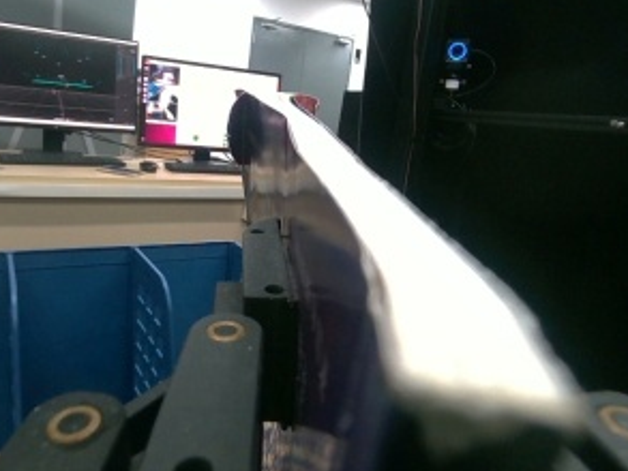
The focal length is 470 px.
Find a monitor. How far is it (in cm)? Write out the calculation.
Pixel: (50, 78)
Edge pixels: (39, 128), (54, 30)
Size in pixels = √((54 − 39)² + (128 − 30)²) = 99 px
Physical size ≈ 35.5 cm
Distance from the camera = focal length × physical size ÷ size in pixels = 470 × 35.5 ÷ 99 = 168.5 cm
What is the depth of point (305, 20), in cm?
512.6
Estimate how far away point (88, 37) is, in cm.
173.1
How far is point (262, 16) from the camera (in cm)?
487.8
